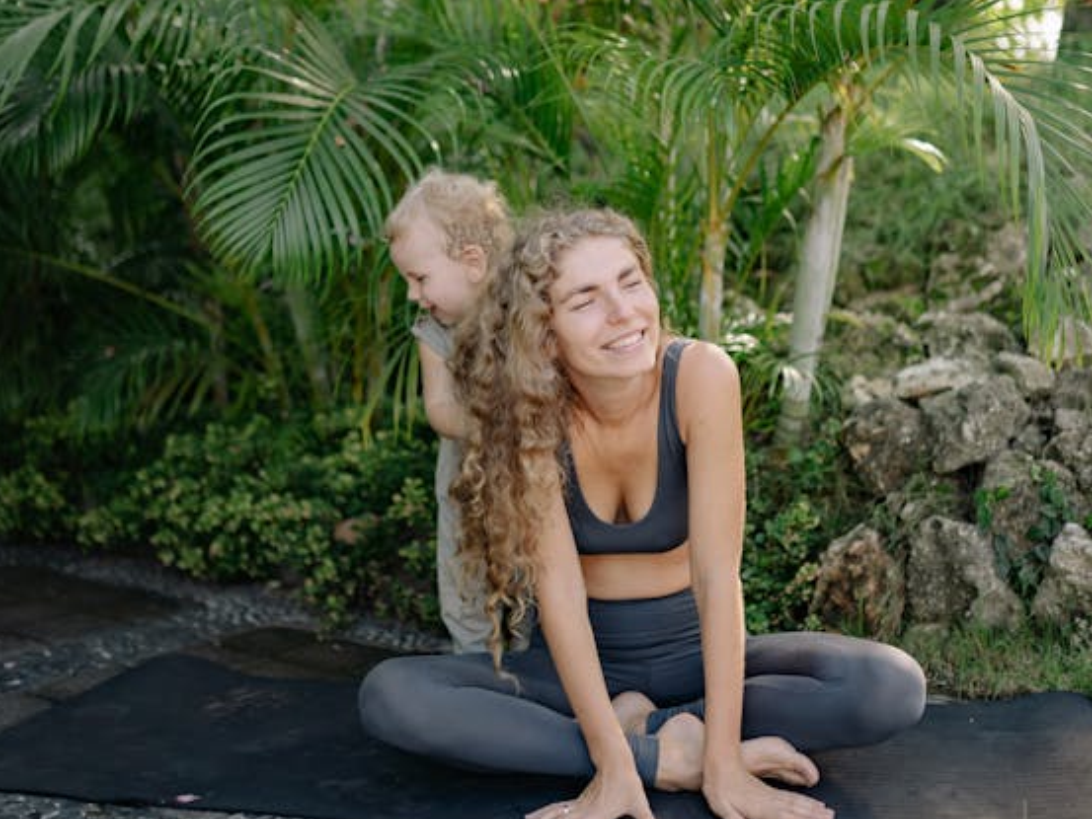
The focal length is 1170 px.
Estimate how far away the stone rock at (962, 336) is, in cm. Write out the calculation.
Edges: (921, 335), (1016, 335)
Physical span: about 34.4 cm
Span in the image = 1016 - 921 = 95 px
Depth = focal length * physical span / span in the image = 1170 * 34.4 / 95 = 423.7 cm
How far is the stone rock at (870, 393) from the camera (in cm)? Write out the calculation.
Edges: (841, 400), (892, 381)
Physical span: about 18.6 cm
Span in the image = sqrt((892 - 841)^2 + (400 - 381)^2) = 54 px
Depth = focal length * physical span / span in the image = 1170 * 18.6 / 54 = 403.0 cm
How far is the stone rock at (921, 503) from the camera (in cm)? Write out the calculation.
Edges: (884, 510), (970, 488)
Physical span: about 27.7 cm
Span in the image = sqrt((970 - 884)^2 + (510 - 488)^2) = 89 px
Depth = focal length * physical span / span in the image = 1170 * 27.7 / 89 = 364.1 cm
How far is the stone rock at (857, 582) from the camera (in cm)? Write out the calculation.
Edges: (862, 524), (862, 635)
Physical span: about 32.9 cm
Span in the image = 635 - 524 = 111 px
Depth = focal length * physical span / span in the image = 1170 * 32.9 / 111 = 346.8 cm
